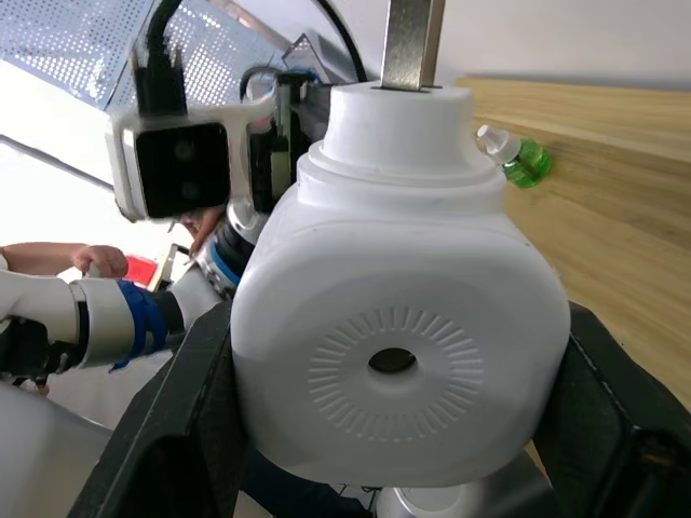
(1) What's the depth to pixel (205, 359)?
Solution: 0.070 metres
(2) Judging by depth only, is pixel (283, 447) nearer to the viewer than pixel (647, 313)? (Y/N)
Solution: Y
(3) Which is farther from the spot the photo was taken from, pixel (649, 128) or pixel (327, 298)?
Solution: pixel (649, 128)
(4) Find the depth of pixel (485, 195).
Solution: 0.069 metres
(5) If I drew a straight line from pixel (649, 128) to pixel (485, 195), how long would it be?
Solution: 0.366 metres
